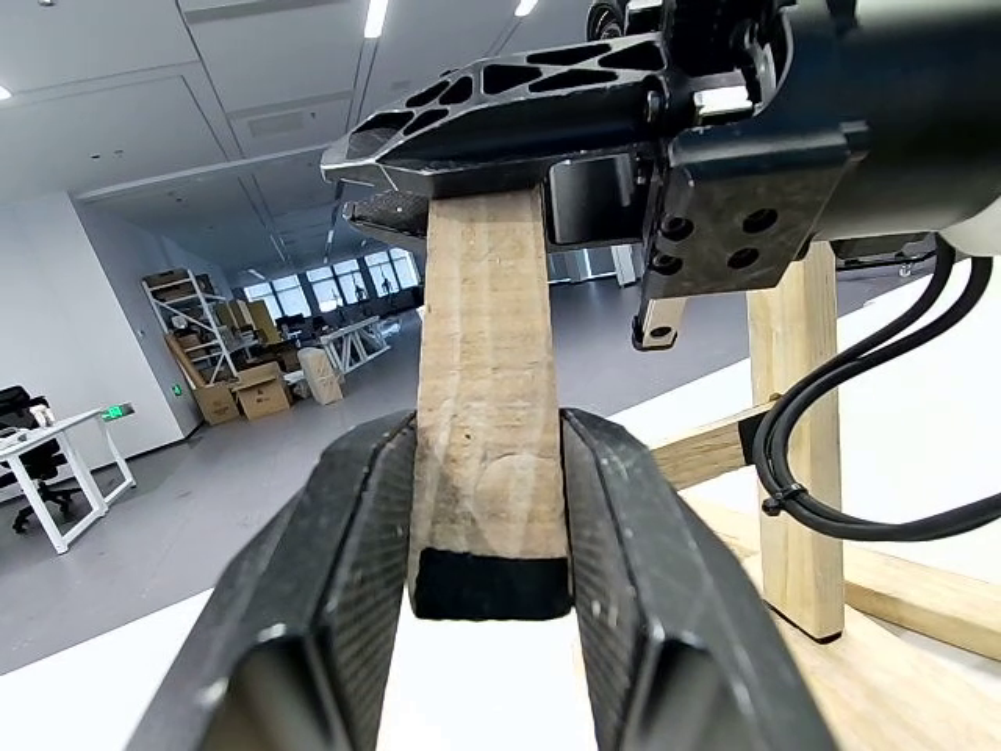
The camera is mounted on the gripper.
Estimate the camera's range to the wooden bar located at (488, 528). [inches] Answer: I'd estimate 3.2 inches.
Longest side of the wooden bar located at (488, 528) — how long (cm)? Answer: It measures roughly 8.8 centimetres.
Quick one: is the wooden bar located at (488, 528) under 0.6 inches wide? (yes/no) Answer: No.
